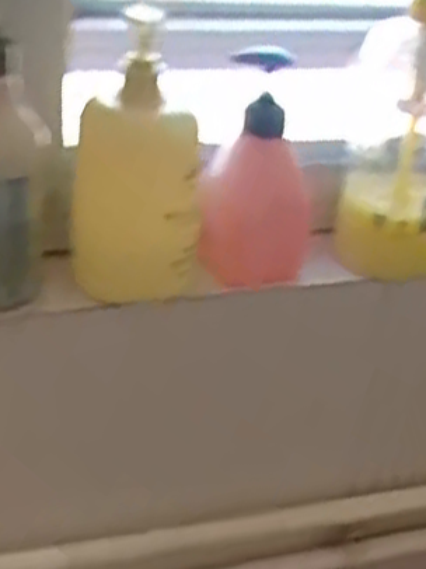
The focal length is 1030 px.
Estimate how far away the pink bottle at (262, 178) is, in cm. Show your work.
Endpoints: (264, 91), (254, 287)
True size ≈ 14.2 cm
Size in the image = √((264 - 254)² + (287 - 91)²) = 196 px
Depth = focal length · true size / size in the image = 1030 · 14.2 / 196 = 74.6 cm
